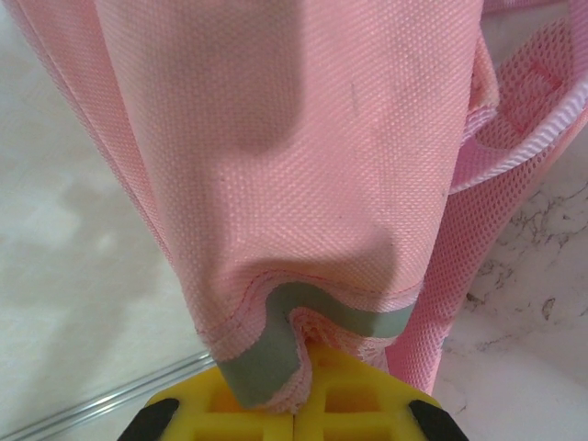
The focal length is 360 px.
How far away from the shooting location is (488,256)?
8.86 inches

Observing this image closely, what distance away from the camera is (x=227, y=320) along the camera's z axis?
0.065 m

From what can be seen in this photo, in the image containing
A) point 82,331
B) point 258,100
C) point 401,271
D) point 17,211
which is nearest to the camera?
point 258,100

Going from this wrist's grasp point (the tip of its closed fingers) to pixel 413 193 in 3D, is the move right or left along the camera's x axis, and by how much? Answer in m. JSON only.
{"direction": "right", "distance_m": 0.026}

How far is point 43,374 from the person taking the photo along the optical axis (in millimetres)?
612

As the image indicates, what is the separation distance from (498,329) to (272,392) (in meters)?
0.218

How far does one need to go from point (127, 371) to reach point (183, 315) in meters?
0.182

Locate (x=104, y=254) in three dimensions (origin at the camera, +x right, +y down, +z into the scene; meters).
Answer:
(-0.269, 0.043, 0.511)

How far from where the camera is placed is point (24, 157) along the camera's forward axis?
1.205 feet

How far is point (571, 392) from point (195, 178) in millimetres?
247

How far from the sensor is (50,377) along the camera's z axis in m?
0.627

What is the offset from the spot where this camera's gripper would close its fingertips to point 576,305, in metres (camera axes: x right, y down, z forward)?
(0.149, 0.007, 0.097)

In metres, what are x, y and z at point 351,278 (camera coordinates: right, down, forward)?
(0.012, 0.012, 0.078)

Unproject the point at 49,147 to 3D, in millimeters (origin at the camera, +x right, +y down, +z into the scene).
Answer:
(-255, -79, 374)

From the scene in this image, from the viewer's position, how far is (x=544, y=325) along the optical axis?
20.6 cm

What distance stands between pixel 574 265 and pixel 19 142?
0.463 meters

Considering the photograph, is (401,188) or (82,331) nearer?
(401,188)

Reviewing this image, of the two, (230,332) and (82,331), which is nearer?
(230,332)

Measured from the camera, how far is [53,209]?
42.3cm

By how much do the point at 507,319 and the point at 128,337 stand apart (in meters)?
0.658

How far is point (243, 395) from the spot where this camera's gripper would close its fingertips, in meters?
0.031

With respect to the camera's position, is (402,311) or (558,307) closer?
(402,311)

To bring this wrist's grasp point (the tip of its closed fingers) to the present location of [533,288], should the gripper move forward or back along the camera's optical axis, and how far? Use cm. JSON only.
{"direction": "forward", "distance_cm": 11.3}

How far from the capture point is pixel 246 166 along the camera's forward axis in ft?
0.204

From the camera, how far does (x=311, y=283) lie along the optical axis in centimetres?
7.8

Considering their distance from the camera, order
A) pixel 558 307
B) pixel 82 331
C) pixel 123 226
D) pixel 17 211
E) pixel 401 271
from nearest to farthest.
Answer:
1. pixel 401 271
2. pixel 558 307
3. pixel 17 211
4. pixel 123 226
5. pixel 82 331
